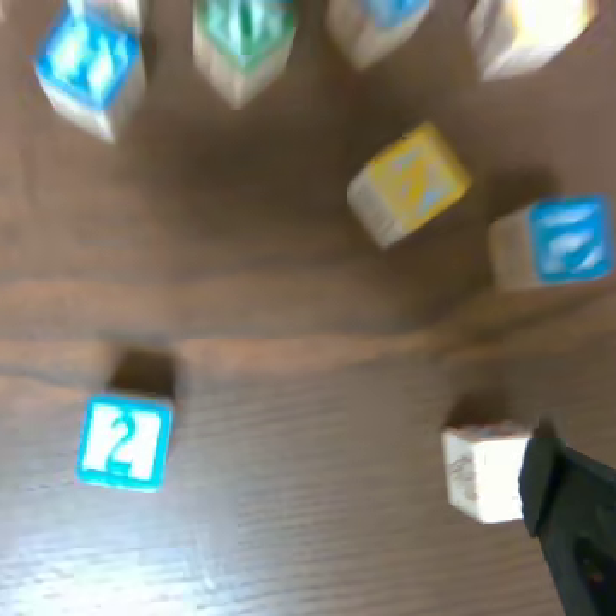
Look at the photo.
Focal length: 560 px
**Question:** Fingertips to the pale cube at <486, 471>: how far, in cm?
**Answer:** The distance from the fingertips to the pale cube at <486, 471> is 15.0 centimetres.

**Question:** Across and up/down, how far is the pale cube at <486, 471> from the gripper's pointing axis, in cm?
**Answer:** To line the gripper up with the pale cube at <486, 471> in its own frame, it should move 9.5 centimetres right and 7.1 centimetres down.

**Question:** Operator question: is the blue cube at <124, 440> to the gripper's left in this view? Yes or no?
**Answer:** Yes

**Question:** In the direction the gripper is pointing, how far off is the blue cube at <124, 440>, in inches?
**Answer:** The along-axis distance from the fingertips to the blue cube at <124, 440> works out to 3.5 inches.

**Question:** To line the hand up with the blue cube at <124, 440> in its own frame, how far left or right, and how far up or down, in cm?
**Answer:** The sideways and vertical offset from the gripper's axis to the blue cube at <124, 440> is 3.9 centimetres left and 5.5 centimetres down.

